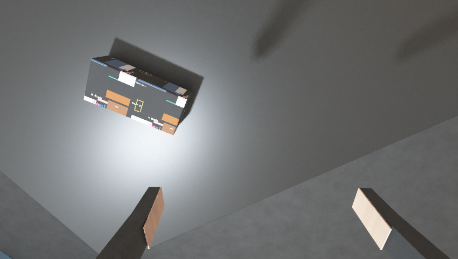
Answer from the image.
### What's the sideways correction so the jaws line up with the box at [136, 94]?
left by 3.8 inches

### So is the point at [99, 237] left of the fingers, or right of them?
left

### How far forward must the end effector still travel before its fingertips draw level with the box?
3.6 inches

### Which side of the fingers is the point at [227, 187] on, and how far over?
left by 0.7 inches

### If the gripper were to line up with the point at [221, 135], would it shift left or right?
left

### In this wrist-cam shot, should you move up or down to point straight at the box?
up

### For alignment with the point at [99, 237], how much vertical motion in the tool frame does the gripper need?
down by 7.0 inches

